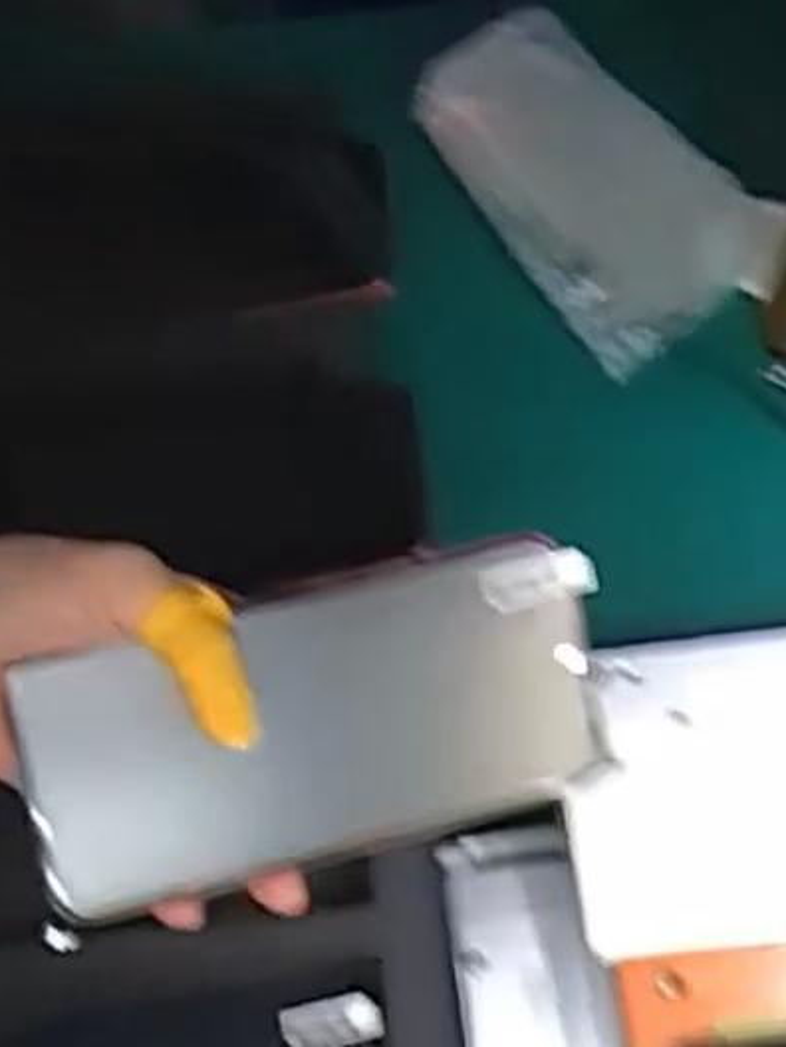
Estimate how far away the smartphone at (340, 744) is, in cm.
40.6
